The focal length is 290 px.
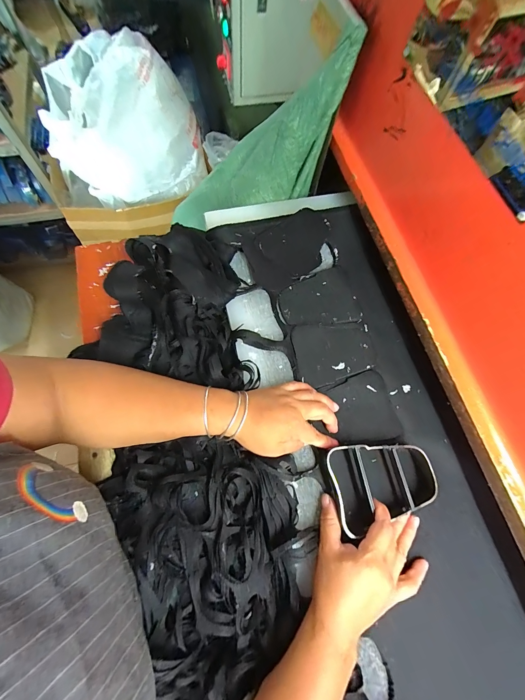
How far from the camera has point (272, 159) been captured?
49.1cm

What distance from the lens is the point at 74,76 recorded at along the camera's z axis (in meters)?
0.886

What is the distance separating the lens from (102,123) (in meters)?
0.850

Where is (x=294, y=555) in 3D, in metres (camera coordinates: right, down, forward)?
(0.034, 0.222, 0.309)

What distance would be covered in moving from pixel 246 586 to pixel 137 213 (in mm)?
1143

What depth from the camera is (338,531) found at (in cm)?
33.5

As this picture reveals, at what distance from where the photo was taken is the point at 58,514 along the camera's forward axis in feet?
0.674

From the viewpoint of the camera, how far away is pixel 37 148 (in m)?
1.091

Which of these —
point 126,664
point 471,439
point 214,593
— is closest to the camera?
point 126,664

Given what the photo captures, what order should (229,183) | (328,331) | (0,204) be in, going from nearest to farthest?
(328,331), (229,183), (0,204)

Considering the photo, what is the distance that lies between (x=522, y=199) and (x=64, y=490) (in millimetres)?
470

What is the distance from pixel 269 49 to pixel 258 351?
997 mm

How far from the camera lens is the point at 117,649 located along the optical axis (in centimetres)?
19.0

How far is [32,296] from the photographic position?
1.362 meters

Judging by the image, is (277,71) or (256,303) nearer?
(256,303)

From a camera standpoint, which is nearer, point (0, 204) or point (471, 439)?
point (471, 439)

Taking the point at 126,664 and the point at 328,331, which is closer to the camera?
the point at 126,664

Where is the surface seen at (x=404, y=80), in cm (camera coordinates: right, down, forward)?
(18.2, -34.6, 36.5)

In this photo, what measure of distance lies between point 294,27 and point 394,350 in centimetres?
104.3

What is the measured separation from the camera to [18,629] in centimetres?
15.0

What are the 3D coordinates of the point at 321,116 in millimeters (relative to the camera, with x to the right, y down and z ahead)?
(92, -367, 447)

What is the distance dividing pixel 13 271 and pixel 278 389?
1522 millimetres

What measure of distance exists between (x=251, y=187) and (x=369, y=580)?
0.604m
